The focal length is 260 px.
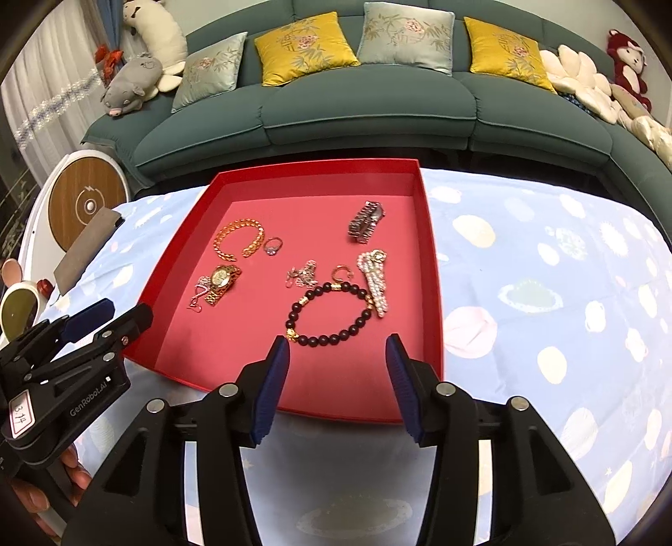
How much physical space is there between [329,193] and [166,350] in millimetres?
250

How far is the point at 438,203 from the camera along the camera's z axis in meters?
0.270

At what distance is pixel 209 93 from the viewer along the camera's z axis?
91.1 cm

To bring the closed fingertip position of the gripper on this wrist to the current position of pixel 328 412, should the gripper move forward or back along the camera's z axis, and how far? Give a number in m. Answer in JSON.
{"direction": "forward", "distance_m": 0.031}

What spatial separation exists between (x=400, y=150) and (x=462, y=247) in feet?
2.729

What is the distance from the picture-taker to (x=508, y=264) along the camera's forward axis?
0.687 feet

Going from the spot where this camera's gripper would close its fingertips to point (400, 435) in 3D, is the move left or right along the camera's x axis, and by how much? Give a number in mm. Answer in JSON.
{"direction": "right", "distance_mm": 42}

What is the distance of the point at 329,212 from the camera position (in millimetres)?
283

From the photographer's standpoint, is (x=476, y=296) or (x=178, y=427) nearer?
(x=178, y=427)

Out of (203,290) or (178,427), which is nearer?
(178,427)

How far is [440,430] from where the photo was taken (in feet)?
0.199

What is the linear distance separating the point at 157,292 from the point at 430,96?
0.842 meters

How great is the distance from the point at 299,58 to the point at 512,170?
39.27 inches

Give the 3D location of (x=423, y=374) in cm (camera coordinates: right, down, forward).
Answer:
(3.1, 3.7, 8.5)

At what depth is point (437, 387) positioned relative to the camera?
0.245ft

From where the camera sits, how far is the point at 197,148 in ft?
2.639

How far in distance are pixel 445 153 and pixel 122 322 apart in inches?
41.20

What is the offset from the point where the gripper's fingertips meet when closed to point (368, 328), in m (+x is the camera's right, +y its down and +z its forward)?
(0.024, 0.006, 0.066)

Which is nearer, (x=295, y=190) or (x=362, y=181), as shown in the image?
(x=362, y=181)

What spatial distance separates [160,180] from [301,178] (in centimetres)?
116.2

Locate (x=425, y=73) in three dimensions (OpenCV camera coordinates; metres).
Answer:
(0.332, -0.741, 0.708)

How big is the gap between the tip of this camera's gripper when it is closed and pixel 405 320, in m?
0.084

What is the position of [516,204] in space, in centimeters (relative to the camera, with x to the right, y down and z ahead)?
(22.3, -8.4, 25.5)

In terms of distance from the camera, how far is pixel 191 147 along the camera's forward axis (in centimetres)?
80.1

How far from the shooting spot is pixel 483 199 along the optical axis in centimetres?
26.6

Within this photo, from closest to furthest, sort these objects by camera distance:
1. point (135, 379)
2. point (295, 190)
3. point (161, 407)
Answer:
point (161, 407) < point (135, 379) < point (295, 190)

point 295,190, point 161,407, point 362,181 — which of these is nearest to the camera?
point 161,407
